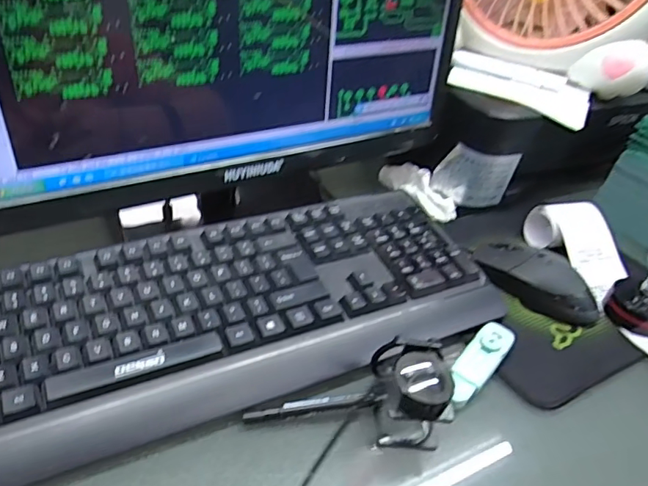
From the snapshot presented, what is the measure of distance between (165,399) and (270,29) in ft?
0.929

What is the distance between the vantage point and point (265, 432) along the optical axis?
0.324 m

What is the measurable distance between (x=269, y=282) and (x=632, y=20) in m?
0.423

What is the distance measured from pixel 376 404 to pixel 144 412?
157mm

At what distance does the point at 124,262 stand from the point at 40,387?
11.2 centimetres

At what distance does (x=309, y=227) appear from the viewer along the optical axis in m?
0.440

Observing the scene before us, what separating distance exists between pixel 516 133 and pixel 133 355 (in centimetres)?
41.2

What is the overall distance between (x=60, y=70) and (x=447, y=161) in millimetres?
378

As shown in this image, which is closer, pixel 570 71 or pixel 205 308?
pixel 205 308

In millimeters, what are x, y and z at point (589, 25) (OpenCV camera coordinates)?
(252, -208, 525)

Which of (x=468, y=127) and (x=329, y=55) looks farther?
(x=468, y=127)

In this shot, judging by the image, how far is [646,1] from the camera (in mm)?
505

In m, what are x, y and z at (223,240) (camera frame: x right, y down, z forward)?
(-0.083, -0.001, 0.406)

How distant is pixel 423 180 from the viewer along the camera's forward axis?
56.8 cm

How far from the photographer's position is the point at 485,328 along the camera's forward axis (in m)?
0.410

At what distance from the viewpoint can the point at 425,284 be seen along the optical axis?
1.383 feet

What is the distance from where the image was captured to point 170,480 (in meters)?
0.288

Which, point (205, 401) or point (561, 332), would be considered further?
point (561, 332)

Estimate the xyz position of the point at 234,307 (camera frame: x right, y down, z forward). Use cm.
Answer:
(-6.6, 4.8, 36.2)

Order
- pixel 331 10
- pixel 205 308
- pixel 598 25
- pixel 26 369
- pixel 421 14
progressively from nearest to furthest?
pixel 26 369 < pixel 205 308 < pixel 331 10 < pixel 421 14 < pixel 598 25

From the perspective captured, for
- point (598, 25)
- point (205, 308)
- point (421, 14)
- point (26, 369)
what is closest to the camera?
point (26, 369)

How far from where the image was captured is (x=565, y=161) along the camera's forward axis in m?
0.577

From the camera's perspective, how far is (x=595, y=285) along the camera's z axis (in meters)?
0.508
